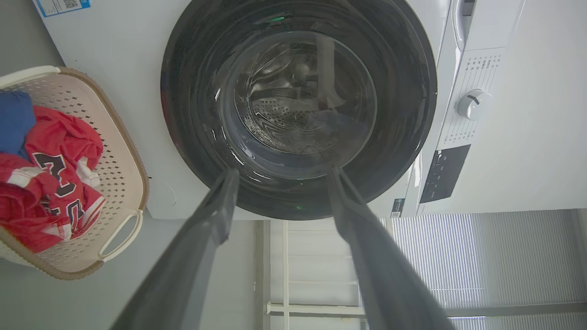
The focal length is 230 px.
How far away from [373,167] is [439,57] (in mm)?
233

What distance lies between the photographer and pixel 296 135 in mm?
524

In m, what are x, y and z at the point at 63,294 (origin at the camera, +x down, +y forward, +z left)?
(0.277, 0.431, 0.466)

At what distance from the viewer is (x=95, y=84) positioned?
1.215ft

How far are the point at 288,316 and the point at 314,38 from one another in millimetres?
1826

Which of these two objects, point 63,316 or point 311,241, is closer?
point 63,316

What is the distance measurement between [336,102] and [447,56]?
209 millimetres

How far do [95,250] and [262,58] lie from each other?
1.511 feet

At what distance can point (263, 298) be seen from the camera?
5.508ft

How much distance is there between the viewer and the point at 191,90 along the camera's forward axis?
0.407 m

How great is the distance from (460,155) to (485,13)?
0.924 feet

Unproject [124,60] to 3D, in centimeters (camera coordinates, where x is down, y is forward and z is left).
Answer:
(-18.8, 41.7, 31.8)

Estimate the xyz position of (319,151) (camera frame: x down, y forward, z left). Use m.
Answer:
(-0.019, 0.523, -0.064)

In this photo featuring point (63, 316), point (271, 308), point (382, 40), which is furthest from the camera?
point (271, 308)

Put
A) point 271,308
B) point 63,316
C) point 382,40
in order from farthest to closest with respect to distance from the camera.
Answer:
1. point 271,308
2. point 63,316
3. point 382,40

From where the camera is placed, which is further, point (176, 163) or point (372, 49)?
point (176, 163)

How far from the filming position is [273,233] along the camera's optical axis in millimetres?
1891

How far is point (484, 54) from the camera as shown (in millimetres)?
385

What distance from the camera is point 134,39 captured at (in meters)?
0.395

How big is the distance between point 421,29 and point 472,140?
293mm

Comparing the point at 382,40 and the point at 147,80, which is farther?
the point at 147,80

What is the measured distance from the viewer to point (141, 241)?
0.656 m

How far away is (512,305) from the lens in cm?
131.0
